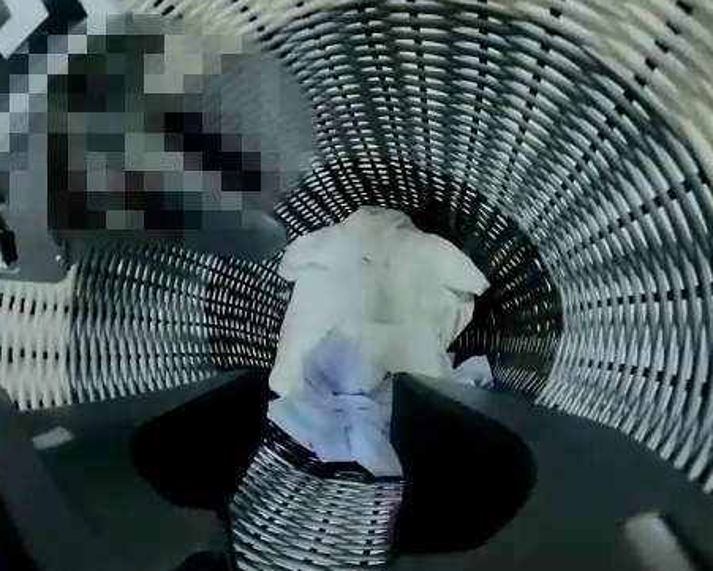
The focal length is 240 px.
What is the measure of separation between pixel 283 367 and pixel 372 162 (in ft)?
0.839

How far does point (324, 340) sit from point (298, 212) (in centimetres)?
16.2

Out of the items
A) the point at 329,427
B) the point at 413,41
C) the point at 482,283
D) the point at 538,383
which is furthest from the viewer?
the point at 482,283

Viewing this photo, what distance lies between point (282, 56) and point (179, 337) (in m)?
0.278

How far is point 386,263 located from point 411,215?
66 mm

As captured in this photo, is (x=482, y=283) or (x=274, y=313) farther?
(x=274, y=313)

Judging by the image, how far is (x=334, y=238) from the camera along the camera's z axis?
0.975 feet

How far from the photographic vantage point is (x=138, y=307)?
0.174 metres

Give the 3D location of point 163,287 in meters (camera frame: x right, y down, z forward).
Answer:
(-0.196, 0.006, 0.200)

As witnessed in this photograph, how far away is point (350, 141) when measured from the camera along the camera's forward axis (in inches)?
8.37

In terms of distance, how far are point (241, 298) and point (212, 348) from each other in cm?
7.4

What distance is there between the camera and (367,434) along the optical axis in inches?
7.66

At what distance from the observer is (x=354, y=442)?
0.644ft

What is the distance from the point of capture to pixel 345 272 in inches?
11.56

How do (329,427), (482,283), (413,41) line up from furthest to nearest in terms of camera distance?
(482,283) → (329,427) → (413,41)

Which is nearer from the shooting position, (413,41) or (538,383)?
(413,41)

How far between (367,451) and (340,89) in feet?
0.997

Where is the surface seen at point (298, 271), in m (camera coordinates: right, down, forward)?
(-0.077, -0.018, 0.305)

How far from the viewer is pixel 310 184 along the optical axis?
0.265m

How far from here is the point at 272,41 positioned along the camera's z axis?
0.114m

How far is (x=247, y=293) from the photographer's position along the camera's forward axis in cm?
29.3

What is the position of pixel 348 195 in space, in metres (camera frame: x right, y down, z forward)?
(-0.009, -0.111, 0.279)

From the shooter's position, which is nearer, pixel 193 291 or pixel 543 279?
pixel 543 279
